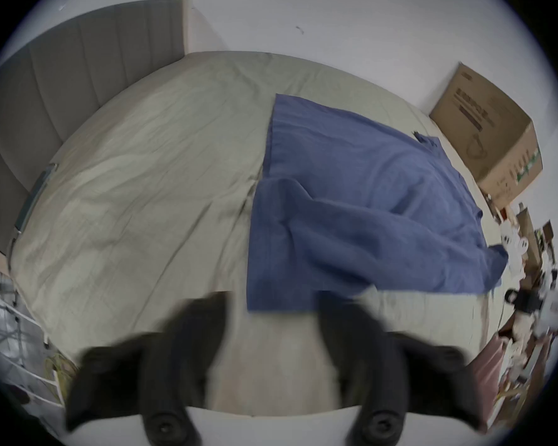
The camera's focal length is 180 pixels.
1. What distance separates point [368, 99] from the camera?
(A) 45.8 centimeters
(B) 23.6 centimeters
A
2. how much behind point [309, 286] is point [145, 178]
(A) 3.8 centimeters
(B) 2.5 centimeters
B
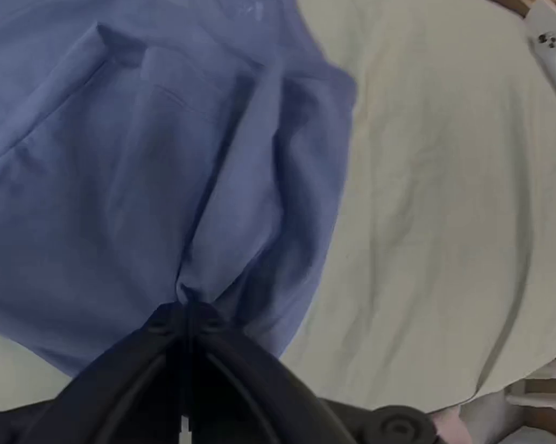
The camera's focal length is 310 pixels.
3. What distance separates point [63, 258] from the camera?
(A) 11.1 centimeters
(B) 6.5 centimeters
A
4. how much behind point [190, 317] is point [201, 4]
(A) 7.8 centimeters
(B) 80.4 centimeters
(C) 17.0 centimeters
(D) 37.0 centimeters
A
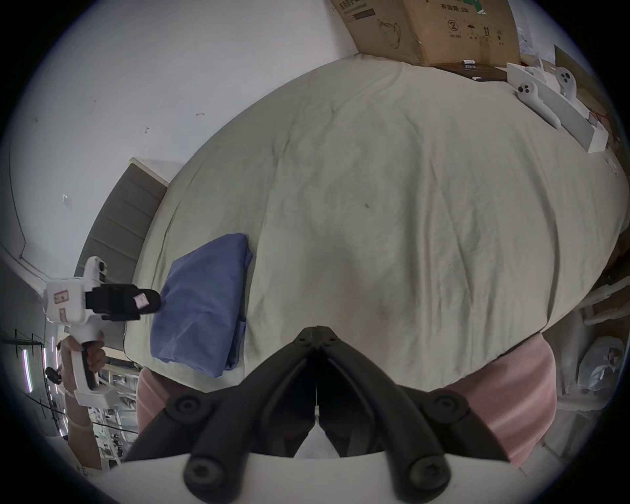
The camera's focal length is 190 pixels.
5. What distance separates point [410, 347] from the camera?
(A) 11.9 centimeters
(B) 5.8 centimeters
A
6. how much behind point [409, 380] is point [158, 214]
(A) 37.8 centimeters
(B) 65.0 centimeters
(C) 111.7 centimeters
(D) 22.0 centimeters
B
